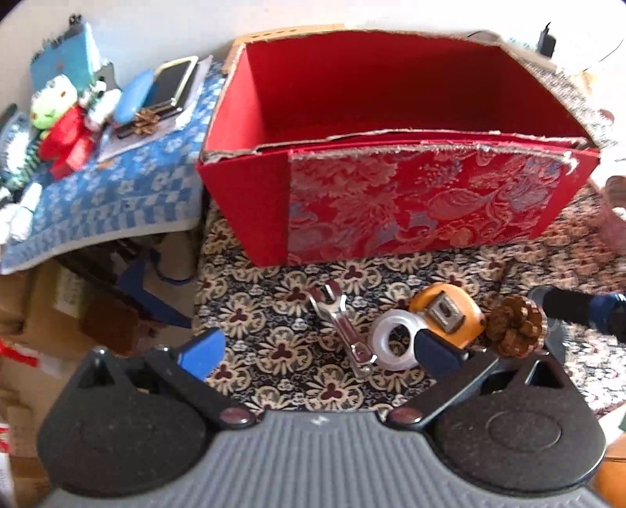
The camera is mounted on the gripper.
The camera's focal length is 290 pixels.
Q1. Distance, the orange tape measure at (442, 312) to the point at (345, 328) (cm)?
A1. 7.2 cm

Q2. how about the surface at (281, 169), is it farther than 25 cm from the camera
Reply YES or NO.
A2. NO

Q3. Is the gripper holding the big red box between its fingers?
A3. No, the red box is sitting on the table beyond the gripper.

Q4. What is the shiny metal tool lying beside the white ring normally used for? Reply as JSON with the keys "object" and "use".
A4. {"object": "wrench", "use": "gripping and turning nuts and bolts"}

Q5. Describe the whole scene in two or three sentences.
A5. A dark gripper reaches toward a table covered with a floral-patterned cloth, where a large open red box stands. In front of the box are a wrench, a white ring, an orange tape measure and a brown pine cone. To the left, a surface with a blue and white cloth holds a mix of small items, with cardboard boxes below it.

